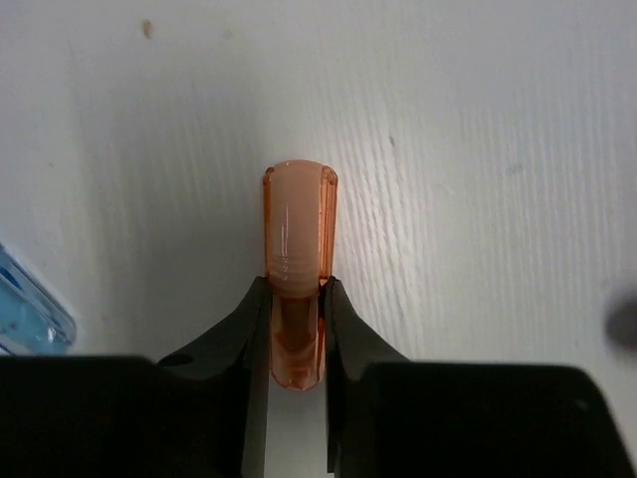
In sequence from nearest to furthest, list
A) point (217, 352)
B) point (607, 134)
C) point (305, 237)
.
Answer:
1. point (217, 352)
2. point (305, 237)
3. point (607, 134)

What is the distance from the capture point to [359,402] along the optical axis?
0.135 ft

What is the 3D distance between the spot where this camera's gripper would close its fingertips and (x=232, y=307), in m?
0.030

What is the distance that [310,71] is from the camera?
0.489ft

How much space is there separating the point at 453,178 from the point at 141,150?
122mm

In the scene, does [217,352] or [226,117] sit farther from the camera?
[226,117]

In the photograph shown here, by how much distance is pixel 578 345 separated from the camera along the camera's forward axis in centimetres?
16.6

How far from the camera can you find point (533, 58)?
15.5 centimetres

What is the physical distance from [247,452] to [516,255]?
0.135 m

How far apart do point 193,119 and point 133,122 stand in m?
0.022

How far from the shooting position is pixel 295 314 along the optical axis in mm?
137

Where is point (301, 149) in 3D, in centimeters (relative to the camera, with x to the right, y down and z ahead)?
(-0.7, -3.7, 15.1)

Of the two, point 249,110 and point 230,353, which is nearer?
point 230,353

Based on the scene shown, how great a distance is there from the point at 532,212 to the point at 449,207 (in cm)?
3.6

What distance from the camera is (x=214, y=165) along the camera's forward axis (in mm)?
150

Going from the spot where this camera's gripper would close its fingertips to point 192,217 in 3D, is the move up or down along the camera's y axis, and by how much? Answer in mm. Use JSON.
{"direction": "up", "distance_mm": 27}

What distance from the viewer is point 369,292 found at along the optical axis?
0.518 ft

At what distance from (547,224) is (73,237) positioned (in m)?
0.190

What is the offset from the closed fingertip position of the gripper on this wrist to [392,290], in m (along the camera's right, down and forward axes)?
(0.036, 0.002, 0.009)

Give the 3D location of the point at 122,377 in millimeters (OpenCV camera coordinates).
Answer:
(-17, 11, 33)

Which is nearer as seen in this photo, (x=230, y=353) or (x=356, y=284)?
(x=230, y=353)

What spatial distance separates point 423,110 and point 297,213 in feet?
0.218

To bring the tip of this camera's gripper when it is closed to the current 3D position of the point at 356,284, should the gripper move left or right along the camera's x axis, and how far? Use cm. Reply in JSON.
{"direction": "right", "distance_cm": 2.2}

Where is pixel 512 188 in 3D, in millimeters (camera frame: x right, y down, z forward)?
(79, -23, 158)

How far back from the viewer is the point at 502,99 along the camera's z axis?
6.10 inches

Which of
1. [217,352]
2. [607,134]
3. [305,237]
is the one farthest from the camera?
[607,134]

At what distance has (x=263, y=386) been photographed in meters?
0.085
